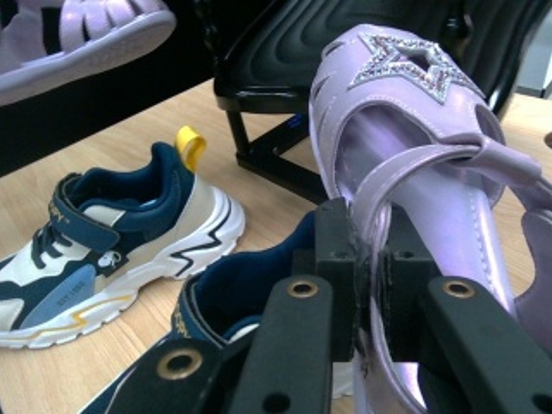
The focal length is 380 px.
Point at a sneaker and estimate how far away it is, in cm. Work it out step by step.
Position in the image: (144, 223)
Opposite edges: (57, 185), (125, 307)
Span in the image = sqrt((125 - 57)^2 + (307 - 185)^2) = 140 px
True span ≈ 10.8 cm
Distance = focal length * true span / span in the image = 380 * 10.8 / 140 = 29.3 cm
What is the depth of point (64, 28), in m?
0.270
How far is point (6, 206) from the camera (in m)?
0.441
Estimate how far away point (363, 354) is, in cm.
8.6
